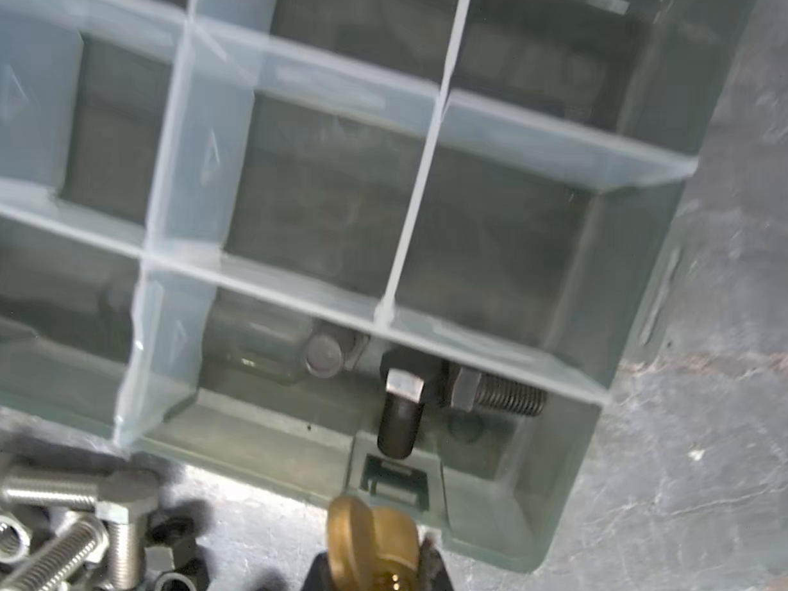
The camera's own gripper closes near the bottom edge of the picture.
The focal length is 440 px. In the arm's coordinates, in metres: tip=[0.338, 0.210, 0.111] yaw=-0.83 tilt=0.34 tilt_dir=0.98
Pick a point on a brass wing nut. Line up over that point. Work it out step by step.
Brass wing nut: at (363, 528)
Going straight down, the gripper lands at: (370, 581)
Error right in the image ≈ -0.001 m
Error up in the image ≈ 0.011 m
Image right, in the arm's axes = (cos(yaw), sin(yaw)) = (cos(-0.83), sin(-0.83)) = (0.675, -0.738)
Image up, in the arm's axes = (-sin(yaw), cos(yaw)) = (0.738, 0.675)
Move = error right · image right + error up · image up = -0.001 · (0.675, -0.738) + 0.011 · (0.738, 0.675) = (0.007, 0.008) m
New position = tip + move = (0.338, 0.210) + (0.007, 0.008) = (0.345, 0.218) m
Distance to move = √(0.007² + 0.008²) = 0.011 m
Lined up already (within 0.02 m)? 0.011 < 0.02, so yes
